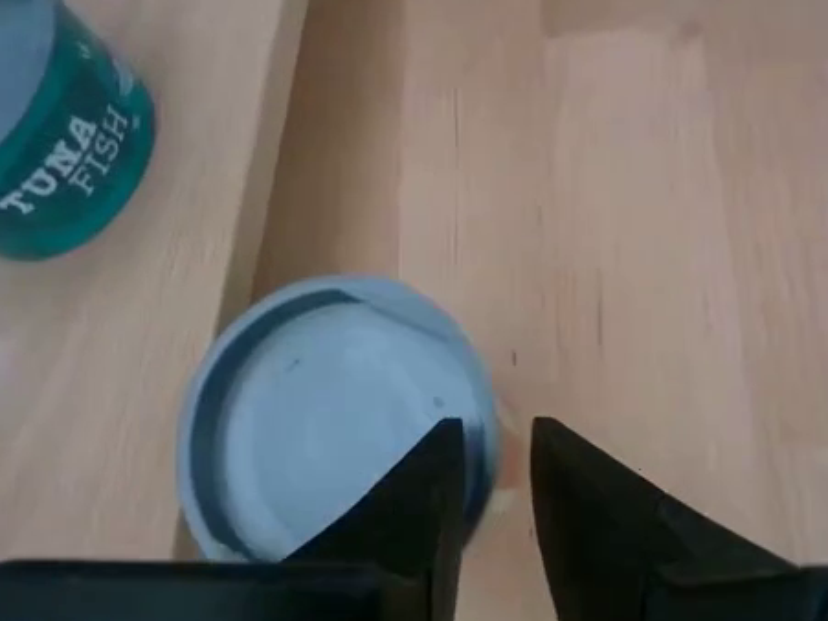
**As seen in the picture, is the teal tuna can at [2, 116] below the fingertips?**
No.

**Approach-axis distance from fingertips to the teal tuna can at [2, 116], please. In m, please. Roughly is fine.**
0.04 m.

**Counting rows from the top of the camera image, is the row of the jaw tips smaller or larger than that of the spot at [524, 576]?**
Smaller.

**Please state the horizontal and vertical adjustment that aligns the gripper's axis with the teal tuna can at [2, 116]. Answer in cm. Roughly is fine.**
10 cm to the left; 6 cm up.

